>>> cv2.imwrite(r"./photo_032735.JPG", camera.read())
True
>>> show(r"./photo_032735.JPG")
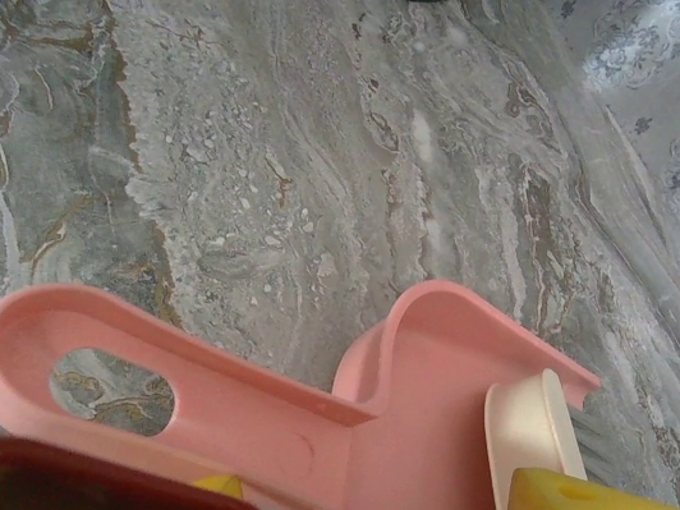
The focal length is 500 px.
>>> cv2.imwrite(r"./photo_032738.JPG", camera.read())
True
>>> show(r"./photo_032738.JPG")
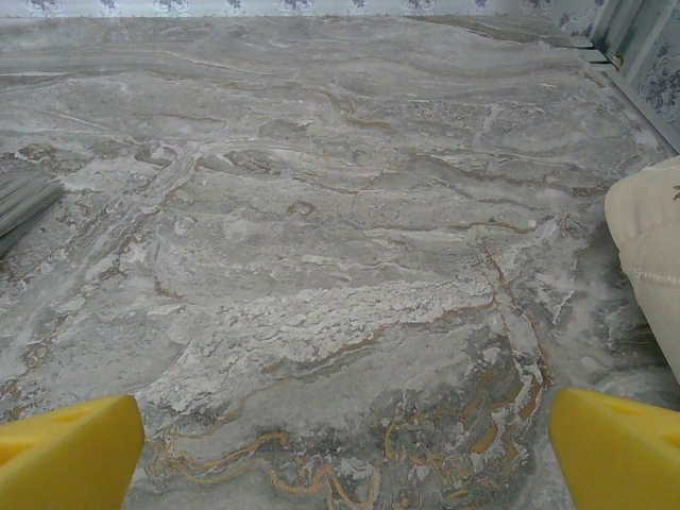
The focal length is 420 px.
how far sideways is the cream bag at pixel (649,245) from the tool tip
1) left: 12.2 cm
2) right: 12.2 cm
2)

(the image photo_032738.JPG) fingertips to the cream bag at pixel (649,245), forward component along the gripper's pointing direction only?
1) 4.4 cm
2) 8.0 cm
2)

